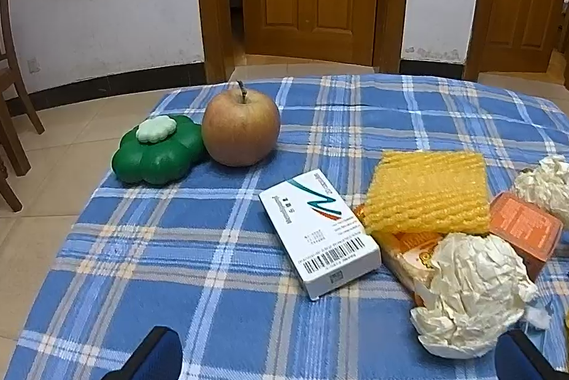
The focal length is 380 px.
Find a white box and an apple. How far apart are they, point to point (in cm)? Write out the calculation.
White box: at (326, 241), depth ≈ 22.9 cm
Apple: at (240, 122), depth ≈ 28.5 cm
Gap in the image plane ≈ 11.5 cm
Depth gap = 28.5 - 22.9 = 5.6 cm
Total distance = √(gap in the image plane² + depth gap²) = √(11.5² + 5.6²) = 12.8 cm
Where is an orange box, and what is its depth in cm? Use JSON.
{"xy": [527, 227], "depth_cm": 21.2}
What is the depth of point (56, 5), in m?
1.320
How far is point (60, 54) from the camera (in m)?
1.517
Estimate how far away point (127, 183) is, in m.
0.300
